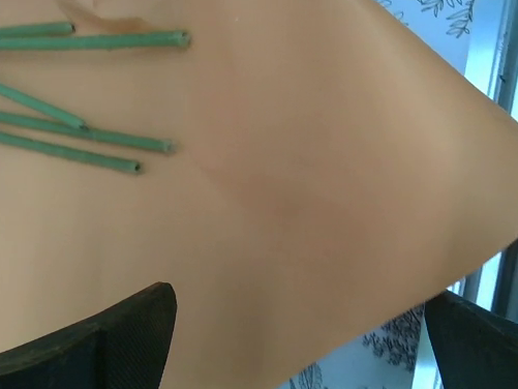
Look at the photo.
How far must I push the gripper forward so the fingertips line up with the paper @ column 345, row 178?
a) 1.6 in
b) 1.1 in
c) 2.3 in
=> a)
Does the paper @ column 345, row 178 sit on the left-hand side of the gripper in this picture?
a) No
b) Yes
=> a)
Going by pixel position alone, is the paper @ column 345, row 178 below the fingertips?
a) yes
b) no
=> b)
